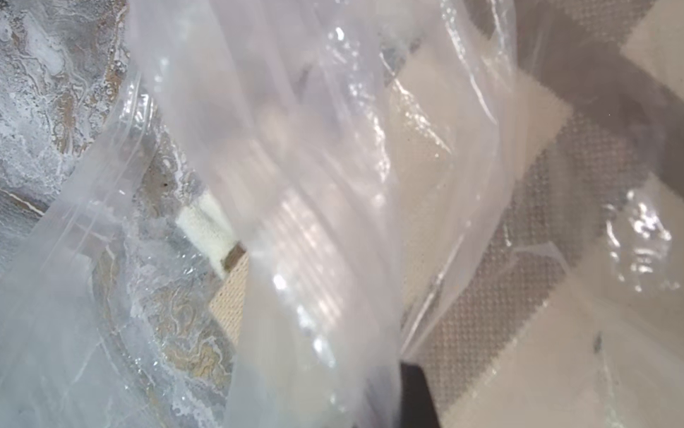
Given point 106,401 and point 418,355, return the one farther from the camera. Point 106,401, it's more distant.
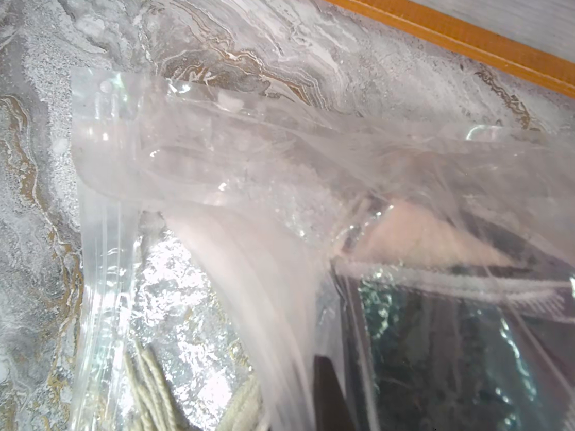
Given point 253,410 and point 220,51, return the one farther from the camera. Point 220,51, it's more distant.
